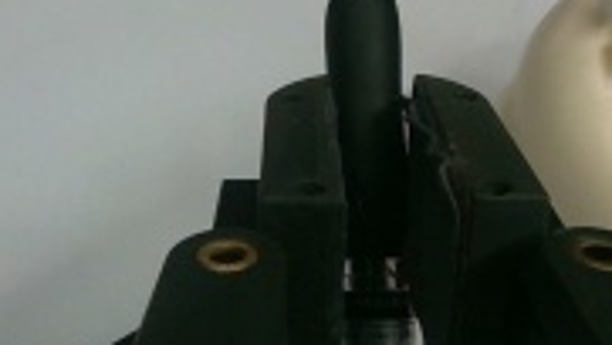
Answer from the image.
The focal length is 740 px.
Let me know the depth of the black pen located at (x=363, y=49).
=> 9.4 centimetres.
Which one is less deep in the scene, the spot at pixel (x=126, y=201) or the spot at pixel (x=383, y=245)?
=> The spot at pixel (x=383, y=245).
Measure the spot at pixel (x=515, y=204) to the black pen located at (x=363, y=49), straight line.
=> 3.2 centimetres.
